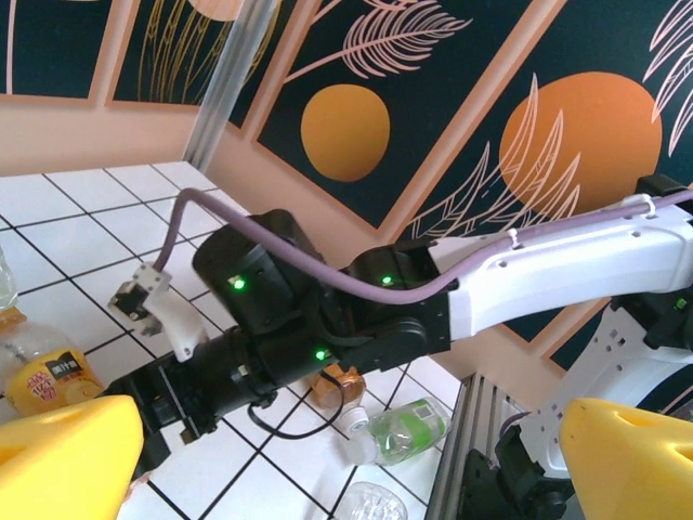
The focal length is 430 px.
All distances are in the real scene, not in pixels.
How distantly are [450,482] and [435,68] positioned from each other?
631 mm

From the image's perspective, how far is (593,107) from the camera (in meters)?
0.644

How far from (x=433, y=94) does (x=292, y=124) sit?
0.902 ft

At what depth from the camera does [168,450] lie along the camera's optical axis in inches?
11.36

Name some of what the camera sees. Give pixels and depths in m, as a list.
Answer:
- green-labelled bottle [407, 429]: 0.516 m
- orange juice bottle [50, 373]: 0.348 m

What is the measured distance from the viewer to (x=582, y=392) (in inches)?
15.96

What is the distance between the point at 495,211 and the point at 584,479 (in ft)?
2.297

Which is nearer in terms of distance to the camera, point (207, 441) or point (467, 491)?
point (207, 441)

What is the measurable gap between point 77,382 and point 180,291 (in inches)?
9.29

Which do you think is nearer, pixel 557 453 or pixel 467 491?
pixel 557 453

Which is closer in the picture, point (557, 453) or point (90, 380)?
point (90, 380)

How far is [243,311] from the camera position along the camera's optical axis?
10.72 inches

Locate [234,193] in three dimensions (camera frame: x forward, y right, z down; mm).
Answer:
(917, -236, -148)

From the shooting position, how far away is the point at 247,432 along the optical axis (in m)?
0.466

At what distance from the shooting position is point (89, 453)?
0.077 meters

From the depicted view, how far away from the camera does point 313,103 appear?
2.646 feet

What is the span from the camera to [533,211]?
2.354ft

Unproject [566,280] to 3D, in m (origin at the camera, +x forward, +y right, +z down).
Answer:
(0.291, 0.152, 0.012)
